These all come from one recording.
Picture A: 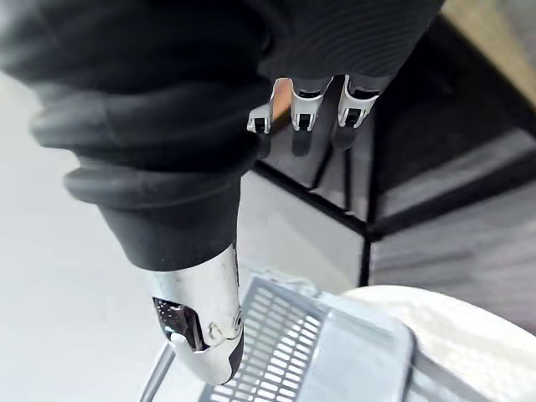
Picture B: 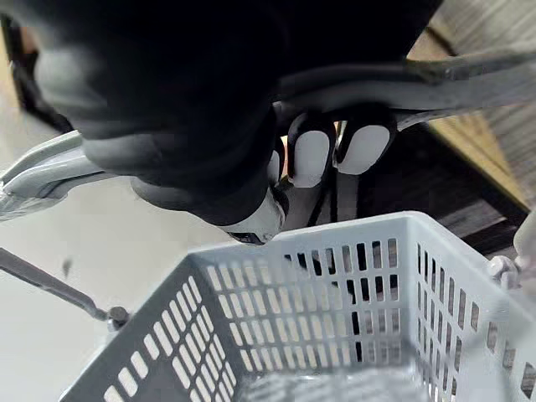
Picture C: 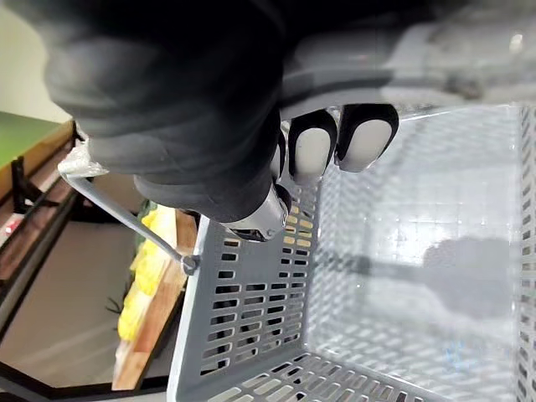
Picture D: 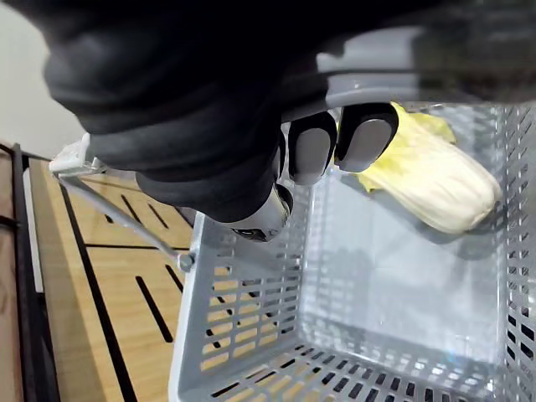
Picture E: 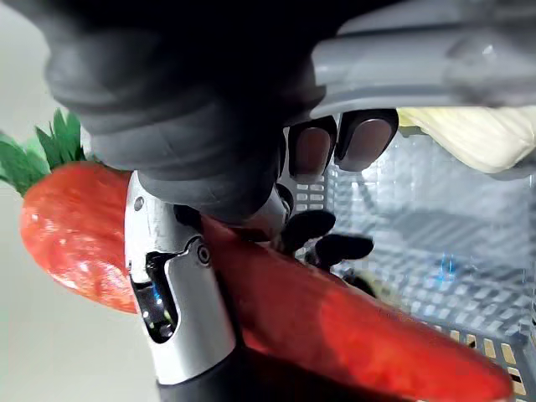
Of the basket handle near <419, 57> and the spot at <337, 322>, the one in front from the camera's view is the basket handle near <419, 57>.
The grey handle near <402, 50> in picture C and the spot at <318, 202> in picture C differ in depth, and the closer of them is the grey handle near <402, 50> in picture C.
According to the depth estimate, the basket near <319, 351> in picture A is 47.8 centimetres from the camera.
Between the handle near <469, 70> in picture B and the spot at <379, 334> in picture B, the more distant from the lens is the spot at <379, 334> in picture B.
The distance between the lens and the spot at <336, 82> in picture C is 6.8 centimetres.
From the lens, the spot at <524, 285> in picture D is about 21.5 centimetres away.
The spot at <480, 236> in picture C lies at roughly 24.5 centimetres from the camera.
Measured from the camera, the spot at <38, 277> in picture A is 57.5 centimetres away.
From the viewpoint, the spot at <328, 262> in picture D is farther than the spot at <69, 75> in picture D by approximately 31.2 centimetres.
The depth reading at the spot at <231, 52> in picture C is 5.0 centimetres.
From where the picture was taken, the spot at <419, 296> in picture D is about 29.1 centimetres away.
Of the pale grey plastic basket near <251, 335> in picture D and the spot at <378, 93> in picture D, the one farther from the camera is the pale grey plastic basket near <251, 335> in picture D.
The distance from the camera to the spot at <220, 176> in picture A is 5.9 centimetres.
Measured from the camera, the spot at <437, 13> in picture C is 5.1 centimetres away.
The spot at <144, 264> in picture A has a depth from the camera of 7.3 centimetres.
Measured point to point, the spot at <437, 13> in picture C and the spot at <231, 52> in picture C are 4.3 centimetres apart.
